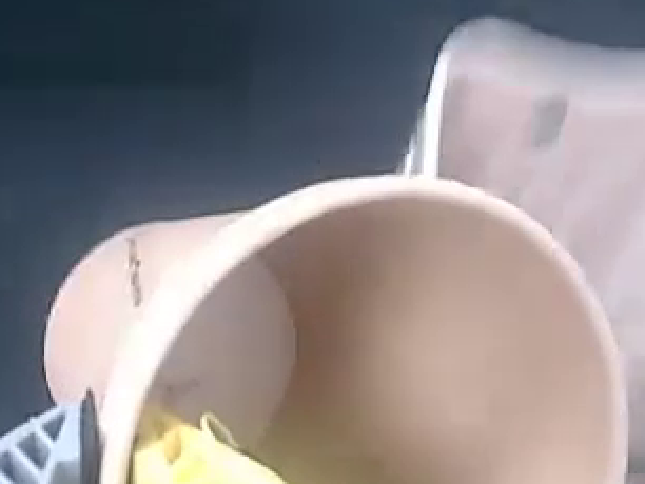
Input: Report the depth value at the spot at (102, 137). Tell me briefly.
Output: Its depth is about 426 mm.
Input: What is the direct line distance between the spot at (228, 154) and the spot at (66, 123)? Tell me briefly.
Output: Close to 76 mm.
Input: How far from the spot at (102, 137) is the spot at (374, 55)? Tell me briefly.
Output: Somewhere around 136 mm.
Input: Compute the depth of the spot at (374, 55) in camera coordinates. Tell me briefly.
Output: That's 467 mm.
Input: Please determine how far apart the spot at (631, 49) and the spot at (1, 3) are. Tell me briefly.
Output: I'd say 304 mm.
